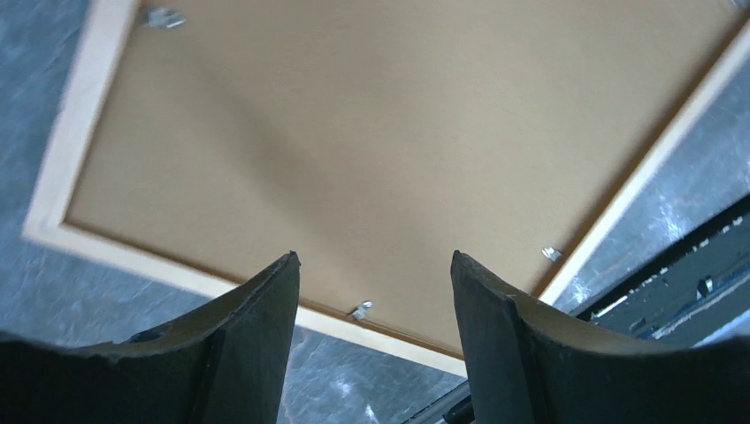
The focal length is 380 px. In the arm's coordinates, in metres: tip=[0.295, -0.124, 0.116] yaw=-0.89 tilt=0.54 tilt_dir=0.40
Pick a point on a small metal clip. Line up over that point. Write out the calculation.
Small metal clip: pixel (172, 17)
Where the gripper would land: (350, 183)
Gap right in the picture ≈ -0.090 m
Gap up in the picture ≈ 0.094 m
Picture right, in the arm's axes = (cos(yaw), sin(yaw)) = (cos(-0.89), sin(-0.89)) = (0.629, -0.777)
Picture up, in the arm's axes = (-sin(yaw), cos(yaw)) = (0.777, 0.629)
Move = gap right · picture right + gap up · picture up = -0.090 · (0.629, -0.777) + 0.094 · (0.777, 0.629) = (0.016, 0.129) m
Target = tip + move = (0.295, -0.124) + (0.016, 0.129) = (0.311, 0.005) m
Distance to move = √(0.016² + 0.129²) = 0.130 m
Already lined up (within 0.02 m)? 0.130 ≥ 0.02, so no
